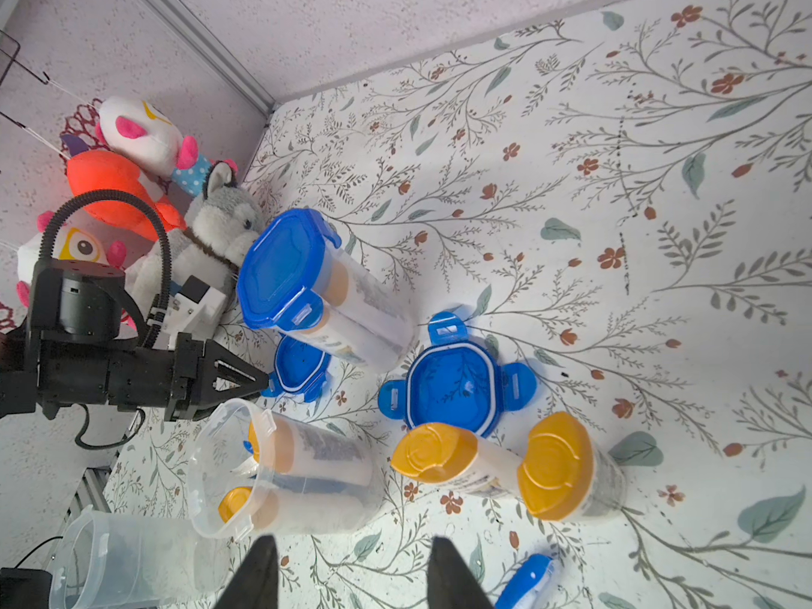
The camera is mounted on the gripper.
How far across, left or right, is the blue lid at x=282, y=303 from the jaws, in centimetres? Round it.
Something like 5 cm left.
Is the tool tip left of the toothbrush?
yep
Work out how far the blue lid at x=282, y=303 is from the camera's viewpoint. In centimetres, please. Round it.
It's roughly 27 cm from the lens.
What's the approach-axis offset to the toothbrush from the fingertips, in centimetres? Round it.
Something like 9 cm.
